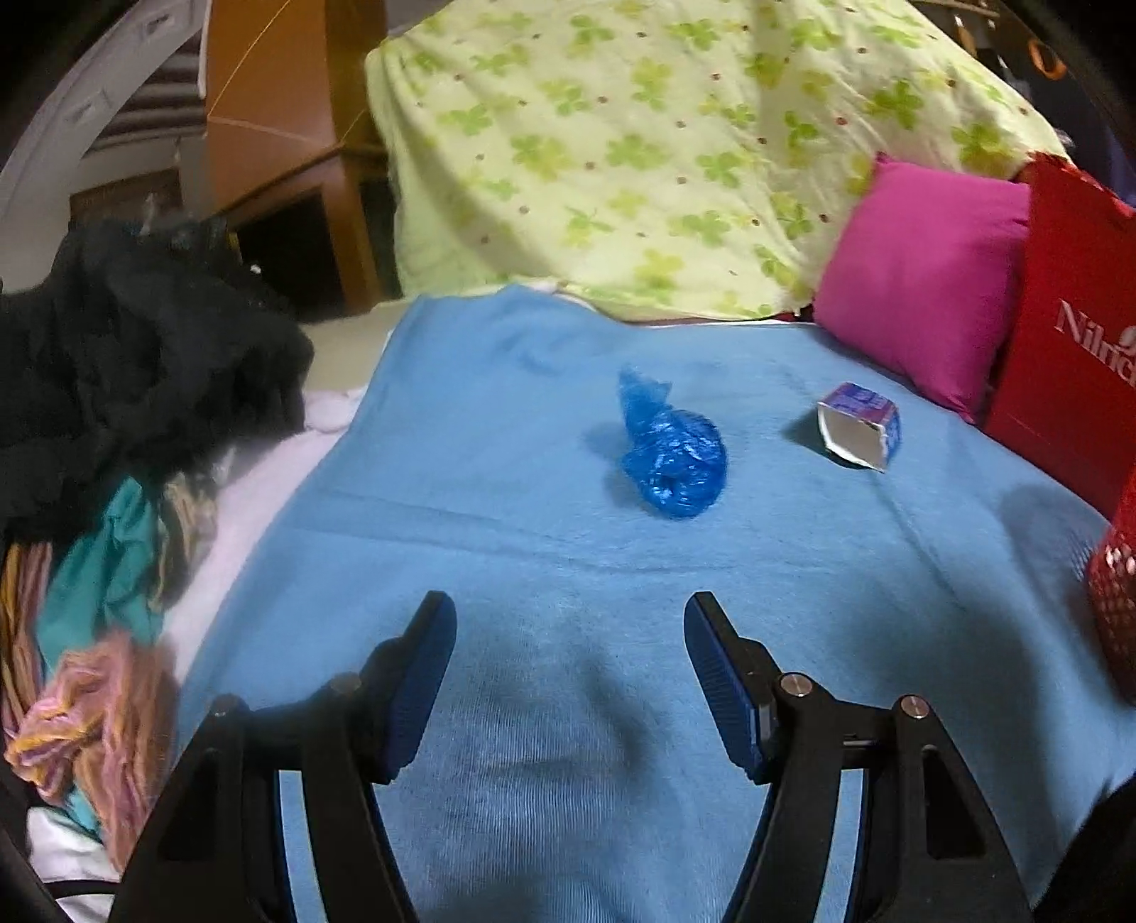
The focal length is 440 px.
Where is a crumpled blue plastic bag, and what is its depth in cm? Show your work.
Position in the image: (671, 454)
Opposite edges: (629, 445), (723, 443)
Size in pixels = √((723 - 629)² + (445 - 443)²) = 94 px
True size ≈ 6.3 cm
Distance = focal length · true size / size in pixels = 440 · 6.3 / 94 = 29.5 cm
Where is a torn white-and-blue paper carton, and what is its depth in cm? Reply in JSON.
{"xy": [859, 426], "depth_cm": 28.4}
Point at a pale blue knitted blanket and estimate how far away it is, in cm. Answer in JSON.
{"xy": [497, 497], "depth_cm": 33.4}
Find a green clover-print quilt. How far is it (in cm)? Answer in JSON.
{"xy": [638, 143], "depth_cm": 70.6}
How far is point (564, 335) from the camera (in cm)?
56.8
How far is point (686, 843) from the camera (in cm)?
13.1
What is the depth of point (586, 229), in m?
0.739
